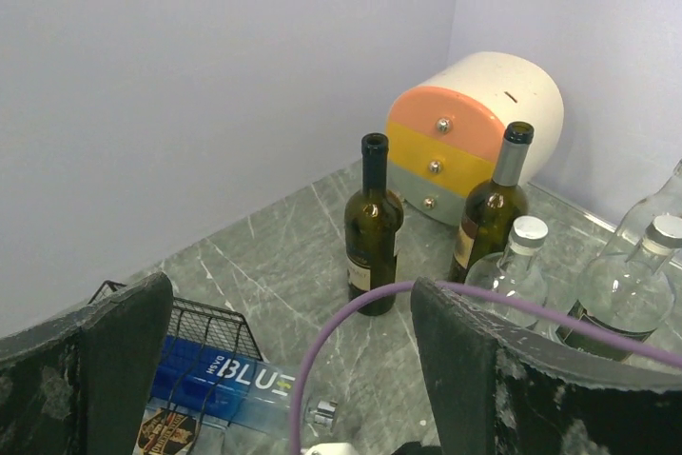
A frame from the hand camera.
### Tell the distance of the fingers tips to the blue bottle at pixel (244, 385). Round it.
approximately 38 cm

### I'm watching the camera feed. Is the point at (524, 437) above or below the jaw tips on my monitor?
below

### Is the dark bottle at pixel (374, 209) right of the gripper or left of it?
right

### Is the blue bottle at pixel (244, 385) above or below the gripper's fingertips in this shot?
below

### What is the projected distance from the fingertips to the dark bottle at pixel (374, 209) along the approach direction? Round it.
approximately 25 cm

